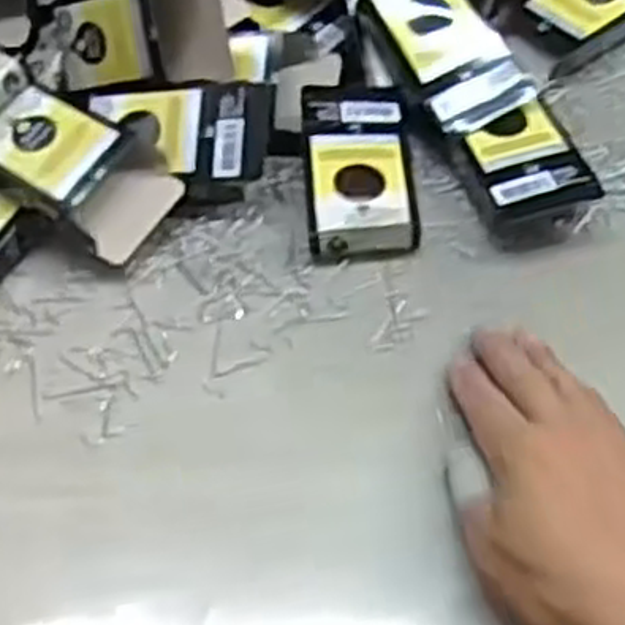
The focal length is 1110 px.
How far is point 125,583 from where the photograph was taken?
45.9 cm

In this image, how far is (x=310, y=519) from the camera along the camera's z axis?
46.7cm

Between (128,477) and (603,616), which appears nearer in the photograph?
(603,616)

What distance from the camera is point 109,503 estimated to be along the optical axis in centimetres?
48.1

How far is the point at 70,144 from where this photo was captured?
55.3cm

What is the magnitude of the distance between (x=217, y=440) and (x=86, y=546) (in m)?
0.071

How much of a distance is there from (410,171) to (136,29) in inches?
6.30

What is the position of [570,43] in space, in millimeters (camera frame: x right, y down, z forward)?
(146, -152, 618)

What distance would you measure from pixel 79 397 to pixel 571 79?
1.052 feet

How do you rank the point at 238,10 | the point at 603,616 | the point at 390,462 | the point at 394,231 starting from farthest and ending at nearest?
1. the point at 238,10
2. the point at 394,231
3. the point at 390,462
4. the point at 603,616

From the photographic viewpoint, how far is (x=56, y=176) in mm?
546

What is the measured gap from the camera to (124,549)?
468mm

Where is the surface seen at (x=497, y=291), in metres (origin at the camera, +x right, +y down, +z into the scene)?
(0.090, -0.010, 0.533)

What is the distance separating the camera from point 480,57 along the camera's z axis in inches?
23.04

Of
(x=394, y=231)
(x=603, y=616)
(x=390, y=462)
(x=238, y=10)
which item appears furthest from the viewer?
(x=238, y=10)

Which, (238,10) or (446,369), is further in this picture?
(238,10)

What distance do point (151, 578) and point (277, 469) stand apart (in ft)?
0.227

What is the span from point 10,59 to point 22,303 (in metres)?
0.128

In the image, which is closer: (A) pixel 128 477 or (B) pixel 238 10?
(A) pixel 128 477

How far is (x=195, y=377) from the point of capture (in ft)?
1.700

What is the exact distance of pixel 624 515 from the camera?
1.333ft

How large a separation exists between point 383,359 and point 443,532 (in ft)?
0.297

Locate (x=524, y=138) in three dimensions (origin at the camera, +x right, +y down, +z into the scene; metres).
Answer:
(0.109, -0.090, 0.564)
